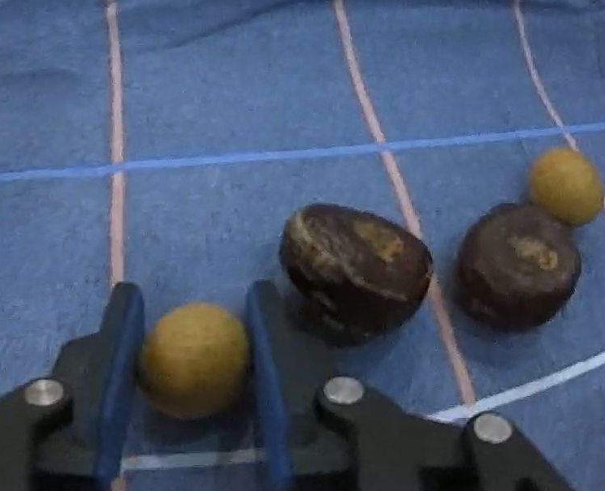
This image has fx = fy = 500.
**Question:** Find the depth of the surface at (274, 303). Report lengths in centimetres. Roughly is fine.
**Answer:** 11 centimetres

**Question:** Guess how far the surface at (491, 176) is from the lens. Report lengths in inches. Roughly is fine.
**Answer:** 7 inches

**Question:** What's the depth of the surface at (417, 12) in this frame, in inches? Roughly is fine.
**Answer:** 8 inches

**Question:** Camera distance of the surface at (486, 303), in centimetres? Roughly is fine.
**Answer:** 13 centimetres

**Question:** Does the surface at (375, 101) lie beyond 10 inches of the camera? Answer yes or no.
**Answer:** No

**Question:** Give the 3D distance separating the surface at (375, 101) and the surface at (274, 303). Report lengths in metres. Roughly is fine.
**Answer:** 0.10 metres

